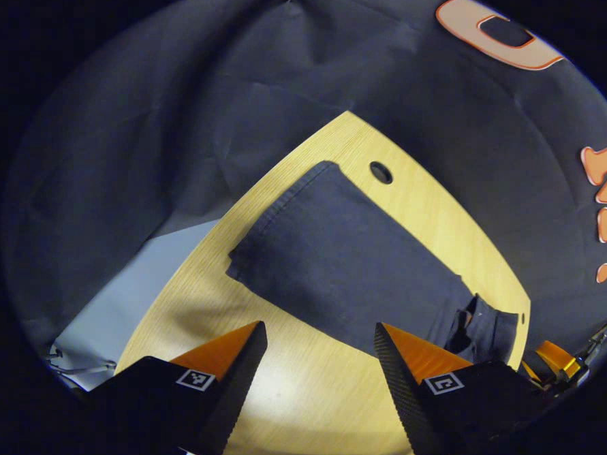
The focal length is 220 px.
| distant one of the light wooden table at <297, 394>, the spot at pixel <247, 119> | the spot at pixel <247, 119> |
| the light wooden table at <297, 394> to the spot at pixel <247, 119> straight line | 71.4 cm |
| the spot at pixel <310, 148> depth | 34.0 cm |
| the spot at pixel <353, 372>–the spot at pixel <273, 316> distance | 12.6 cm |
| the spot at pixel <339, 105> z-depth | 52.7 cm |
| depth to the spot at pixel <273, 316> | 20.3 cm |
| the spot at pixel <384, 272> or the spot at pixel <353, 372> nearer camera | the spot at pixel <353, 372> |
